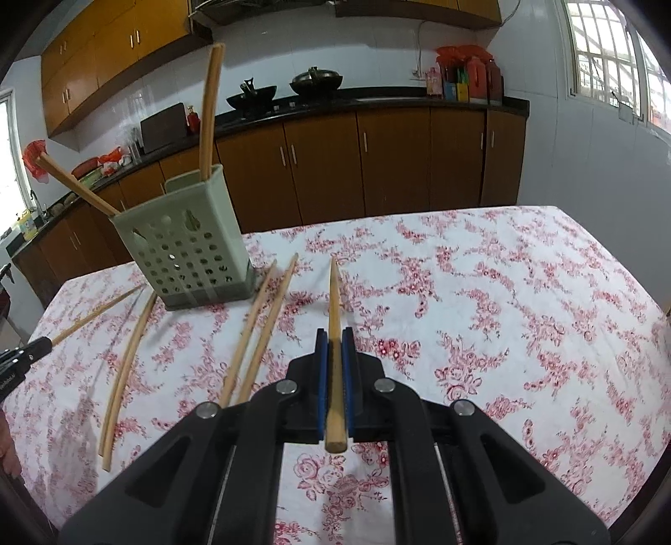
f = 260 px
Range to the holder at (194, 251)? 0.8 feet.
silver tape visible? No.
